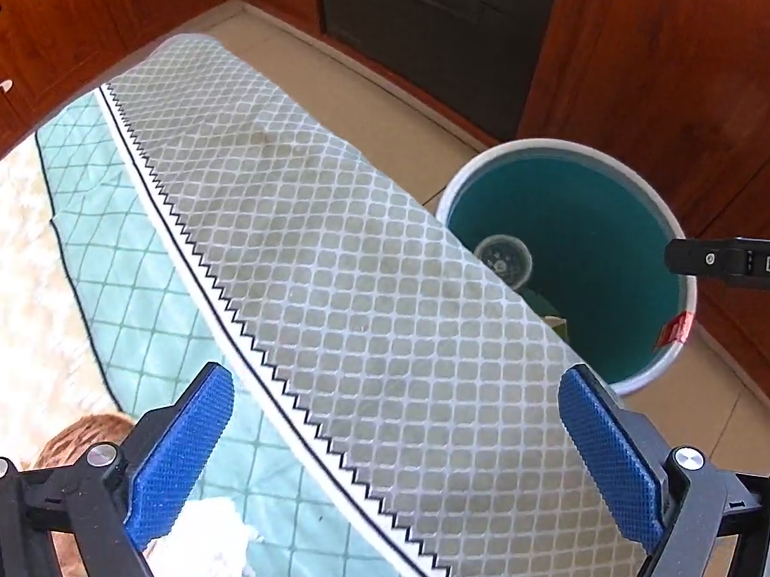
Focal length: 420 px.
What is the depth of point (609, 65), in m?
0.497
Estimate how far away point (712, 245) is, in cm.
16.2
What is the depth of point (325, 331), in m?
0.221
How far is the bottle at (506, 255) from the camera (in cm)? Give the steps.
Real size ≈ 6.0 cm
Endpoints: (486, 237), (530, 277)
Apparent size = √((530 − 486)² + (277 − 237)²) = 59 px
Depth = focal length × real size ÷ apparent size = 420 × 6.0 ÷ 59 = 42.7 cm
